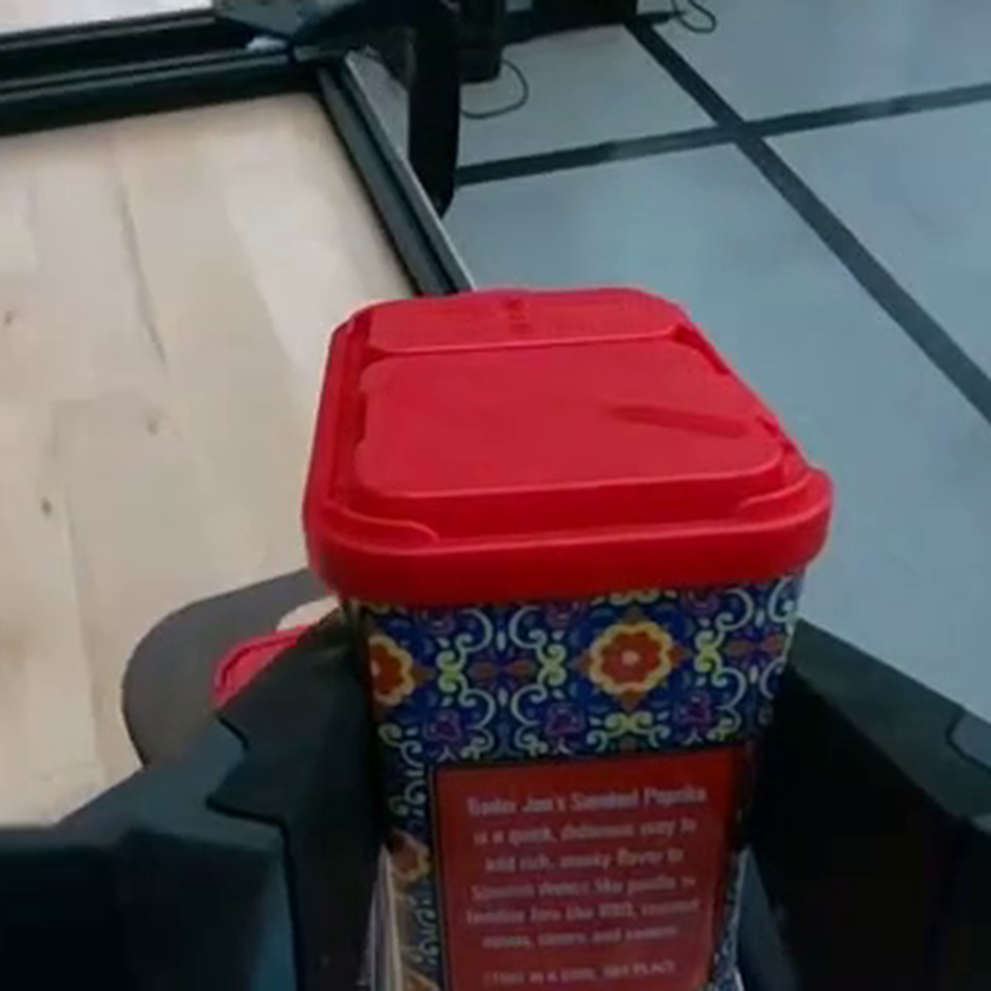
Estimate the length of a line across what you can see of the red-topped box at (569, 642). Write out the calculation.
Physical span ≈ 3.8 cm
Endpoints: (361, 642), (791, 642)
Span in the image = 791 − 361 = 430 px
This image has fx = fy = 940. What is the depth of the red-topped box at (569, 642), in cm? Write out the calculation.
Depth = focal length × physical span / span in the image = 940 × 3.8 / 430 = 8.3 cm
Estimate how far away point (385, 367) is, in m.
0.102
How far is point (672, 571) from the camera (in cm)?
7.9
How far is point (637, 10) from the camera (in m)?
2.434
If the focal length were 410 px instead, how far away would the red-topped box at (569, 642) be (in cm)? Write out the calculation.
Depth = focal length × physical span / span in the image = 410 × 3.8 / 430 = 3.6 cm
